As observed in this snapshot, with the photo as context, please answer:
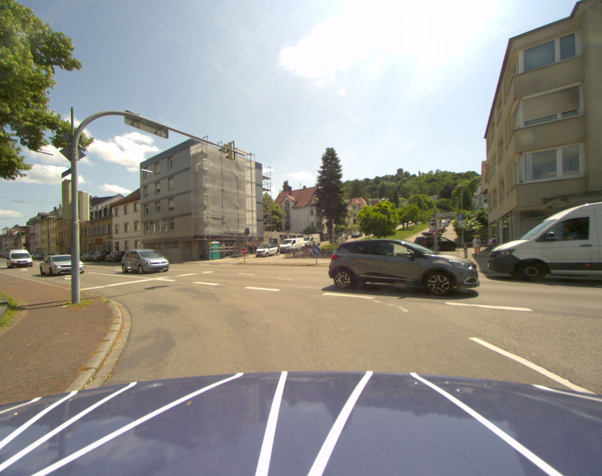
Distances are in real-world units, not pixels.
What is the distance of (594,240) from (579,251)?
0.44 metres

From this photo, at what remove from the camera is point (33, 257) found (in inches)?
1140

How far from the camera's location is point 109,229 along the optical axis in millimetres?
45016

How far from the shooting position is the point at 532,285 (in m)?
8.87

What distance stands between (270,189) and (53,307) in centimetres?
3753

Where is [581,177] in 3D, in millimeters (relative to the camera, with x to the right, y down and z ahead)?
(13748, -2955, 13508)

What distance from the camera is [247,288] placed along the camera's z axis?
9.69 metres

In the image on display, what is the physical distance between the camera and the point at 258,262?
23.7 meters

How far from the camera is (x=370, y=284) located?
24.6ft

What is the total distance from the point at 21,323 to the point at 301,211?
184 feet

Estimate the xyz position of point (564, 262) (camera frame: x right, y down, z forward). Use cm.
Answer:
(820, 79, 845)

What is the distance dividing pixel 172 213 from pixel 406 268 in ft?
105

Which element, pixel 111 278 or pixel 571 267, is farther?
pixel 111 278

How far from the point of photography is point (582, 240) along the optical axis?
8.33 meters

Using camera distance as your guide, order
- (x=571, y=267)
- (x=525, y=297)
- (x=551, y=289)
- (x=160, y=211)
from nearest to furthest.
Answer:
(x=525, y=297) → (x=551, y=289) → (x=571, y=267) → (x=160, y=211)

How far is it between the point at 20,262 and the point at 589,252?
1802 inches

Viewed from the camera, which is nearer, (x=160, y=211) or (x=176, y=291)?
(x=176, y=291)

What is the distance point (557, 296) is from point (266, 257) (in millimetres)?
25529

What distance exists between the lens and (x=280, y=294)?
8.11 m

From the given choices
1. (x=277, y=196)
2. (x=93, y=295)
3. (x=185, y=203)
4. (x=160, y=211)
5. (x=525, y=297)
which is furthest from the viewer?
(x=277, y=196)

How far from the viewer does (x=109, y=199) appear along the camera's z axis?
181 feet

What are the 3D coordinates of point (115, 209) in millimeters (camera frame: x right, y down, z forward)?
(-33499, -5081, 43099)

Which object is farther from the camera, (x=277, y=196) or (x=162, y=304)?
(x=277, y=196)
